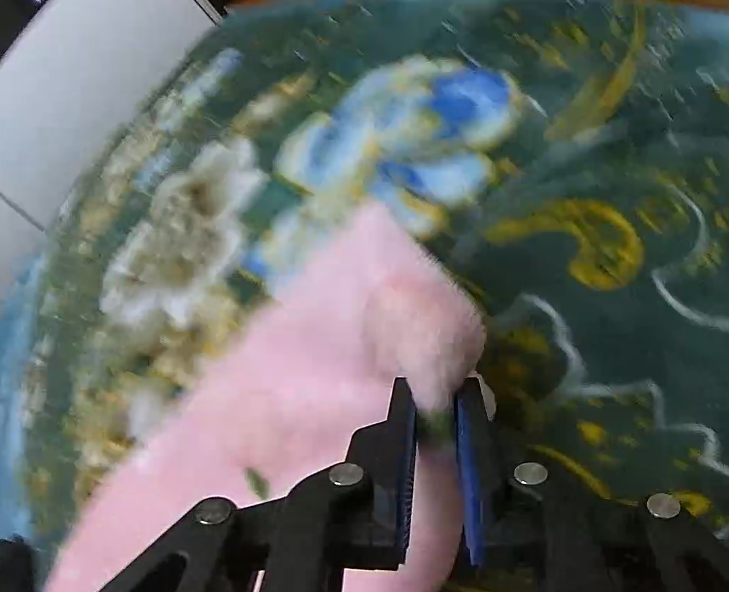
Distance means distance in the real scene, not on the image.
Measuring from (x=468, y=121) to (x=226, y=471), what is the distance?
223mm

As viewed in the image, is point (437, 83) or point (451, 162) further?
point (437, 83)

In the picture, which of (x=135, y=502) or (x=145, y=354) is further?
(x=145, y=354)

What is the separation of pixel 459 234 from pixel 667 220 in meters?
0.09

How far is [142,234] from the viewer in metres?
0.47

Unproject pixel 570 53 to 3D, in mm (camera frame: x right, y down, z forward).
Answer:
(119, -146, 208)

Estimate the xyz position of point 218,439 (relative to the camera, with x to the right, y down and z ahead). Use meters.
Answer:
(-0.072, 0.069, 0.194)

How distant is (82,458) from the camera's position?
336mm

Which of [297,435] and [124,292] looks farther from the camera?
[124,292]

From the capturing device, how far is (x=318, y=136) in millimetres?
319

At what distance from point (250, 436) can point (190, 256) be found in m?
0.22

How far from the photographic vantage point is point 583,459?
122 mm

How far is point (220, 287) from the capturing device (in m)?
0.30

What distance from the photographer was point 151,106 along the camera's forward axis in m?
0.91

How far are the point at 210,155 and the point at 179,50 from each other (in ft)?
4.15

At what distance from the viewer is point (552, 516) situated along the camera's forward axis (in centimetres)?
6.1

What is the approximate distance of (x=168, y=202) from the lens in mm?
458

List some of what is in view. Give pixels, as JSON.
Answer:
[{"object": "pink garment", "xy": [305, 372]}]
